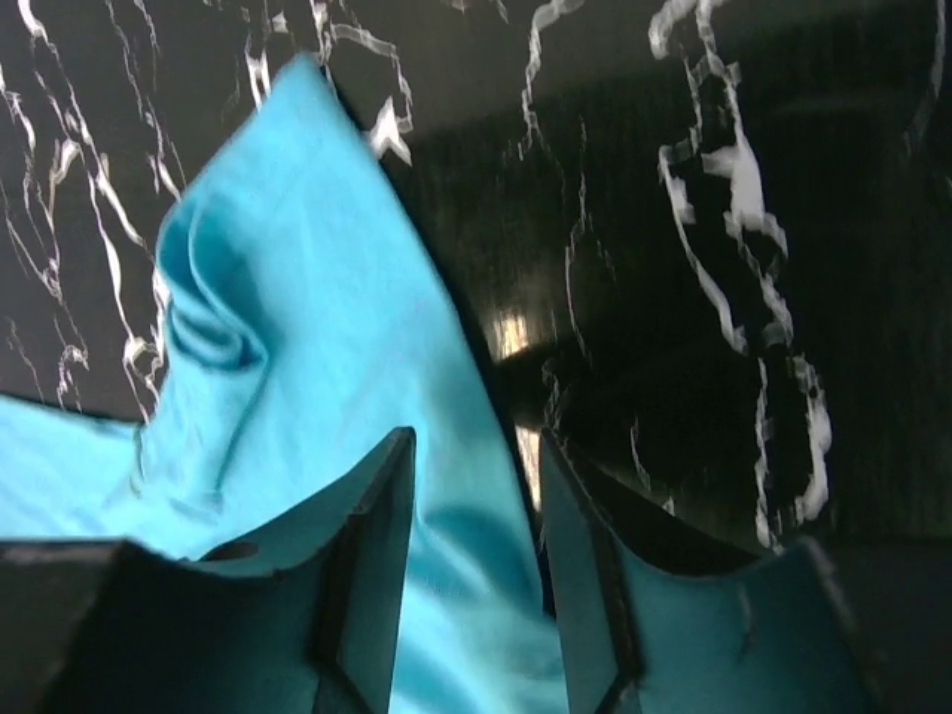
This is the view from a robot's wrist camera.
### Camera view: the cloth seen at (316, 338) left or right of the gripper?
left

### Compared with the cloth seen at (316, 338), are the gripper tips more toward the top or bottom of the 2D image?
bottom

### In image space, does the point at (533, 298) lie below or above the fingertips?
above

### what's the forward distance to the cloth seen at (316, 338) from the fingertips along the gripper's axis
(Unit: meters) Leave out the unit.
0.036

